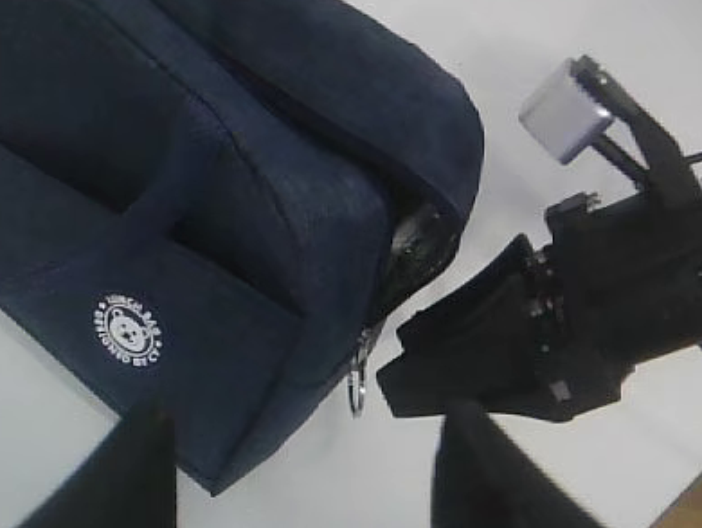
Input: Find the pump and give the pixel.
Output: Not in the image.
Input: Length of the straight line joining the point at [639, 447] and the point at [29, 492]? [inches] Round it. Number only.
Output: 12
Input: At which pixel can you see a navy lunch bag, and how far away, in inches?
Output: [128, 136], 12 inches
Input: Distance of the point at [321, 503] from camera < 30 inches?
Output: Yes.
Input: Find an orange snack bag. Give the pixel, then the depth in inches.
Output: No orange snack bag in this image.
